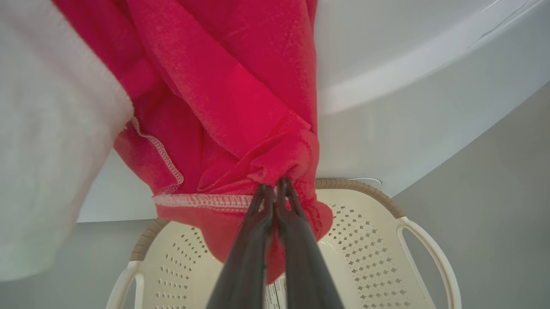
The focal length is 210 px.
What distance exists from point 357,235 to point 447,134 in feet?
0.553

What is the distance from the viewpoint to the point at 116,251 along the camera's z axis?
1.043 feet

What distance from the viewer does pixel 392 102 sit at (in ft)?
0.599

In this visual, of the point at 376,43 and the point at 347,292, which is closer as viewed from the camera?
the point at 376,43

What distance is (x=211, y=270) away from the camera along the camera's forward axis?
268 mm

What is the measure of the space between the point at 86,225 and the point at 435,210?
0.646 meters

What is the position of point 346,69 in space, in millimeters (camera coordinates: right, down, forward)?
(53, -73, 157)

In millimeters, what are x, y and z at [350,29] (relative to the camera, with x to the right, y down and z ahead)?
(51, -93, 139)

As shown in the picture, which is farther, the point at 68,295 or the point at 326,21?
the point at 68,295

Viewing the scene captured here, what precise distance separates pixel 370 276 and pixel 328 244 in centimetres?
8.9

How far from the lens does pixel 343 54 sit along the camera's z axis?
0.495 ft

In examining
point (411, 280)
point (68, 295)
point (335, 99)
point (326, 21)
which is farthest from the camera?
point (68, 295)

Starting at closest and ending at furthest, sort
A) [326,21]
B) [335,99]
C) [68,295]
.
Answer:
[326,21] → [335,99] → [68,295]

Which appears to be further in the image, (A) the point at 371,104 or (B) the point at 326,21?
(A) the point at 371,104

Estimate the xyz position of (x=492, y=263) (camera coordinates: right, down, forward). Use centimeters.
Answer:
(45.0, 20.2, 41.2)

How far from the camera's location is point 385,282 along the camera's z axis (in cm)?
25.1

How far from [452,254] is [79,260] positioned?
0.656m

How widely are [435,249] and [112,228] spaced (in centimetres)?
43.7

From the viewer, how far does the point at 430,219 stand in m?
0.418

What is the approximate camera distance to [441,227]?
41.6cm

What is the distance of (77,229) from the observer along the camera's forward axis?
32.3cm

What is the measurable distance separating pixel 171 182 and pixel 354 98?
0.508 feet

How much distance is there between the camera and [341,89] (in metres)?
0.163
